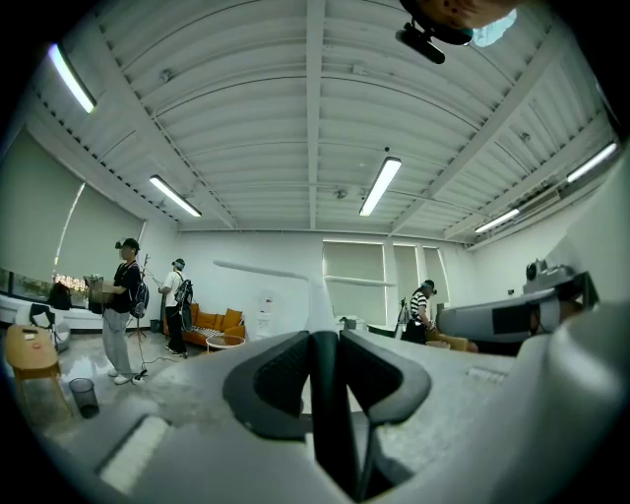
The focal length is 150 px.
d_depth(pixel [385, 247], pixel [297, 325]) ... 0.61 meters
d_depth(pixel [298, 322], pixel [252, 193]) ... 0.57 meters
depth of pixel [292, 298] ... 2.92 meters
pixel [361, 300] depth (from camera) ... 3.05 meters
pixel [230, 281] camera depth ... 2.90 meters
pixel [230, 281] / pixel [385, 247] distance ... 3.60 meters
